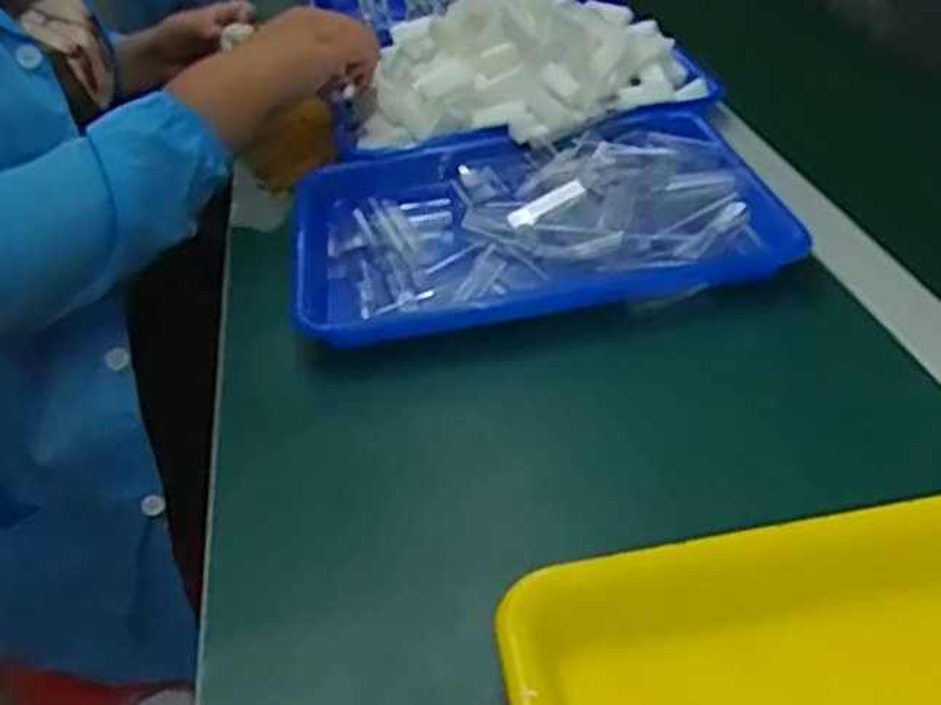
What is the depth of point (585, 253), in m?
0.663
